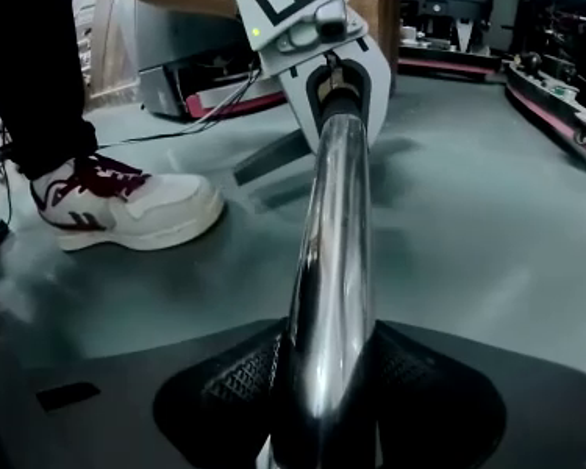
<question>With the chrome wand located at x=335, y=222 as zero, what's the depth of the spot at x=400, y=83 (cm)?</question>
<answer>47.5 cm</answer>
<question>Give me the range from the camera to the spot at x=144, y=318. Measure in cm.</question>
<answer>21.0 cm</answer>
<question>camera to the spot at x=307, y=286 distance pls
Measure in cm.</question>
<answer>10.1 cm</answer>
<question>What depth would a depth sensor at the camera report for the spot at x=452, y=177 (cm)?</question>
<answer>26.8 cm</answer>
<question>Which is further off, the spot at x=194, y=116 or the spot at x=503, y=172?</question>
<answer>the spot at x=194, y=116</answer>
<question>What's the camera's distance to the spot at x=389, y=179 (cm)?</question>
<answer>28.5 cm</answer>
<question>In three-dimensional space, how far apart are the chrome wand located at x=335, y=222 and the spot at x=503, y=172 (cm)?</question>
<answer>33.3 cm</answer>
